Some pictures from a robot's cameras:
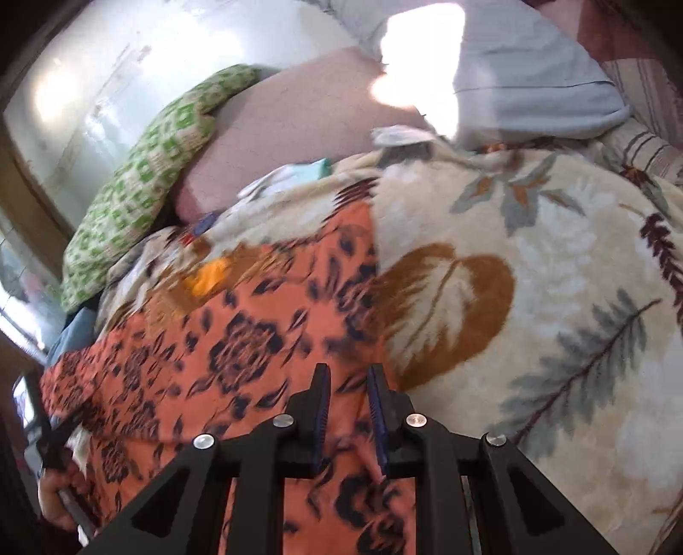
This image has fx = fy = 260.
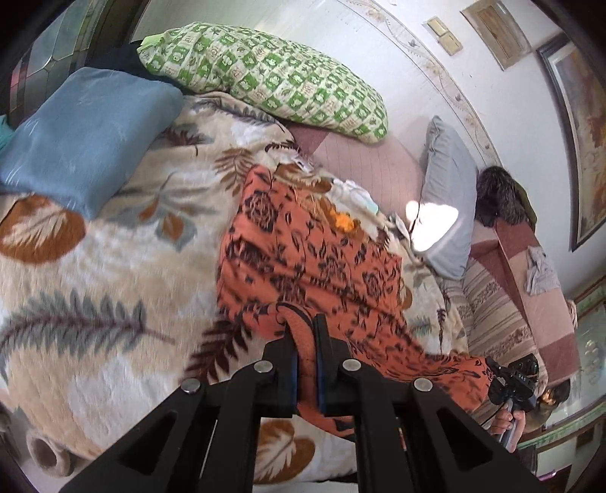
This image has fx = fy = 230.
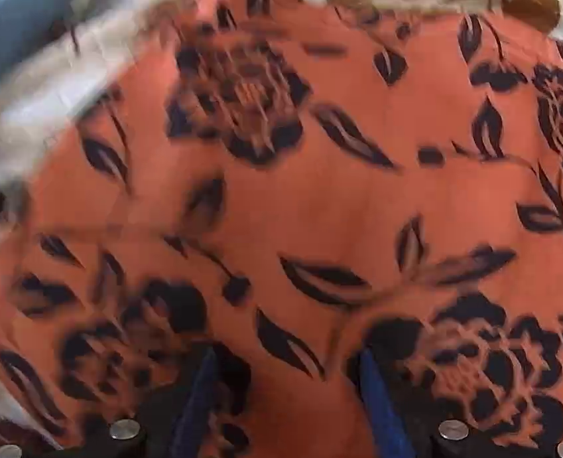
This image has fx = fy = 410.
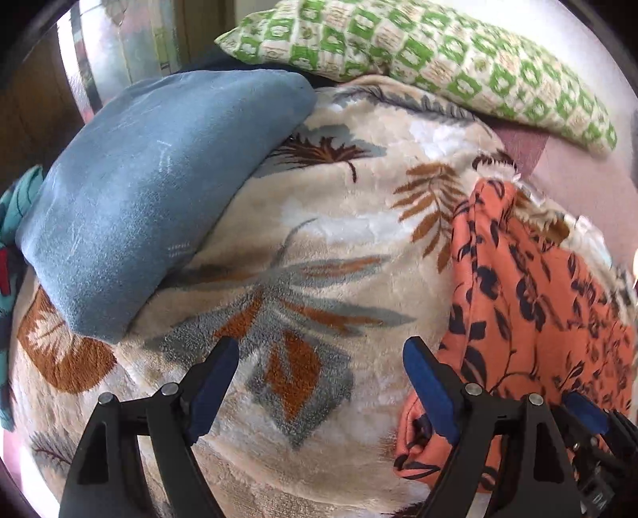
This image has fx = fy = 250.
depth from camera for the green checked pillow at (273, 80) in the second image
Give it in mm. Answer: Roughly 397 mm
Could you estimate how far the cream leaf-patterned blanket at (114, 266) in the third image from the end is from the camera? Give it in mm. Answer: Roughly 197 mm
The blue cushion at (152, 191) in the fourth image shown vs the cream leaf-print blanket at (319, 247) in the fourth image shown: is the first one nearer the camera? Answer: Yes
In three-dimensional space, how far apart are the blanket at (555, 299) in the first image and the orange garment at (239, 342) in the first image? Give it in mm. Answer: Roughly 258 mm
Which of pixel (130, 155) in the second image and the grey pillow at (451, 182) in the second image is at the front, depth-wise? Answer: Pixel (130, 155) in the second image
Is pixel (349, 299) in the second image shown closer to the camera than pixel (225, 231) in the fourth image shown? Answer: No
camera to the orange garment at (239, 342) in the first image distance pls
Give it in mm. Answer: Roughly 212 mm
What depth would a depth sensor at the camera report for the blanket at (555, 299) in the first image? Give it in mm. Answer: Roughly 149 mm
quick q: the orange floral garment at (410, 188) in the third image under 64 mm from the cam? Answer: No
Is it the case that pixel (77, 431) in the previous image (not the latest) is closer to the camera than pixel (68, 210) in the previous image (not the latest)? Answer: Yes
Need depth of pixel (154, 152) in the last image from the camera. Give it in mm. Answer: Roughly 131 mm
